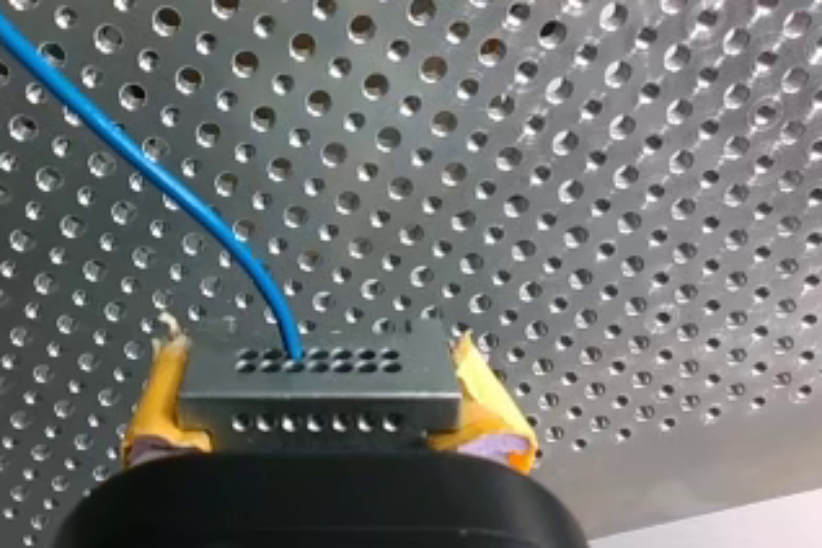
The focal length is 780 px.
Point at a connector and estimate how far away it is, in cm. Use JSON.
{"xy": [324, 401], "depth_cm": 11.2}
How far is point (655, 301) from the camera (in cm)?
31.8
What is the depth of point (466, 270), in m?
0.308
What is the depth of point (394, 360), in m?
0.120
